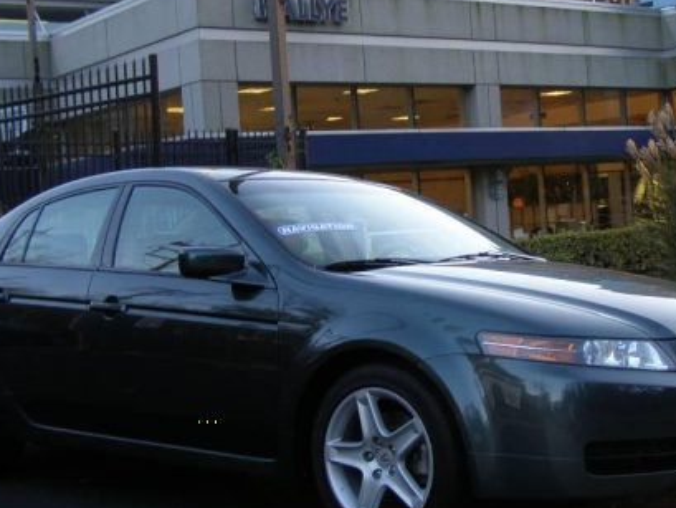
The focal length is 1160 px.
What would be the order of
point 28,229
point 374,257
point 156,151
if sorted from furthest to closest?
1. point 156,151
2. point 28,229
3. point 374,257

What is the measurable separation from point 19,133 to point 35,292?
22.3 feet

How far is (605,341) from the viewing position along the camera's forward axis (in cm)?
434

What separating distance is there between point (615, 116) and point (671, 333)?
83.1 feet

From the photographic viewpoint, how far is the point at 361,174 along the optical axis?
2391 cm

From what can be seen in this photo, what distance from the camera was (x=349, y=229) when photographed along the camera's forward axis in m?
5.39

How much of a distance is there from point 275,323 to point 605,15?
82.6 ft

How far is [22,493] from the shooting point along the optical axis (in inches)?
237

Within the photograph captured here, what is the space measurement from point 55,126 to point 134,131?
97 centimetres

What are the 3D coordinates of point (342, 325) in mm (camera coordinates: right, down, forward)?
(21, 287, 4685)

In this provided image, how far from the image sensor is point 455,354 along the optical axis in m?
4.38

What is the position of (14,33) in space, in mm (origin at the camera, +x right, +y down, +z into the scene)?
(-7397, -5030, 26844)

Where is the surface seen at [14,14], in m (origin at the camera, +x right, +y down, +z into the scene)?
(-9.38, -6.95, 34.02)

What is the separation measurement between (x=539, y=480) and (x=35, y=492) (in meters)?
2.94

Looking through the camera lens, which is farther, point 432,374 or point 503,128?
point 503,128

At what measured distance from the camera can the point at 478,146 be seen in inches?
984

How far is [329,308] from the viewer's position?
4.76m

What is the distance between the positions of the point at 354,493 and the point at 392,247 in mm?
1215

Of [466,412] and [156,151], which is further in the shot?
[156,151]

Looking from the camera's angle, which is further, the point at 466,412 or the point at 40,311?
the point at 40,311

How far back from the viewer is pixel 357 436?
187 inches

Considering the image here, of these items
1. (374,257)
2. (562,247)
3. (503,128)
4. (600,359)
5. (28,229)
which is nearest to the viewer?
(600,359)

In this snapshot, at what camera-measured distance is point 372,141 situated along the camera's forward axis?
2317 centimetres
